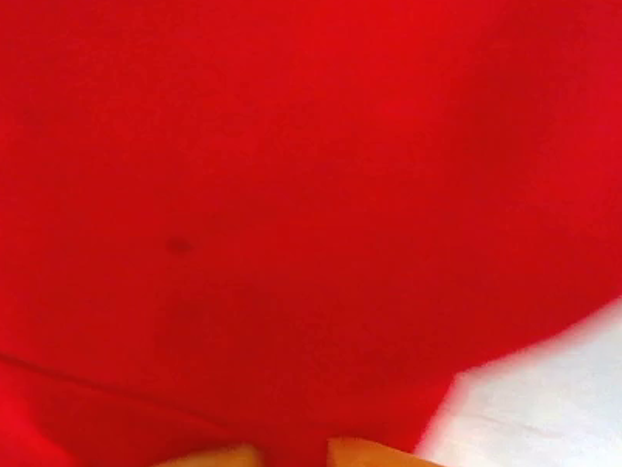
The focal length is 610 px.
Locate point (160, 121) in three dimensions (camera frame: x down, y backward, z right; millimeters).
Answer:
(-15, -80, -20)

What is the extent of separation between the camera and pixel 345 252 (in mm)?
91

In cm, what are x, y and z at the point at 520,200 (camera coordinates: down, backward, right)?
(-0.5, -9.5, 3.2)

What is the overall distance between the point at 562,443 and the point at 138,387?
0.078 m

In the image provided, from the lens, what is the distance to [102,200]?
0.082m

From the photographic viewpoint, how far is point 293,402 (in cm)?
9.1

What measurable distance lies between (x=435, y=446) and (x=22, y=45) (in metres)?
0.087

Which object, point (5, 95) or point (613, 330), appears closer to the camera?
point (5, 95)

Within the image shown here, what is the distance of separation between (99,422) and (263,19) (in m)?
0.061

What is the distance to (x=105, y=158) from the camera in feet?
0.263

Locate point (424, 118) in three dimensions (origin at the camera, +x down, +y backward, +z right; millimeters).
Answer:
(-17, -89, 16)

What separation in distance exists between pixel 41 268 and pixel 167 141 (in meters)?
0.025

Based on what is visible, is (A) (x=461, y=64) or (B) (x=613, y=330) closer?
(A) (x=461, y=64)

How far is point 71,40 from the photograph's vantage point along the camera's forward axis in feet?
0.246

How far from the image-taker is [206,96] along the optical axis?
8.1 centimetres

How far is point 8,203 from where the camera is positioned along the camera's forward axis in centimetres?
7.9

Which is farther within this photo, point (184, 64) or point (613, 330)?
point (613, 330)

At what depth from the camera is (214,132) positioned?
0.082 metres

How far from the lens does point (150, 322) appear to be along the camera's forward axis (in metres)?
0.087

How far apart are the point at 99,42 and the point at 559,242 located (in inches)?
2.92

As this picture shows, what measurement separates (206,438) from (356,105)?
0.174 feet
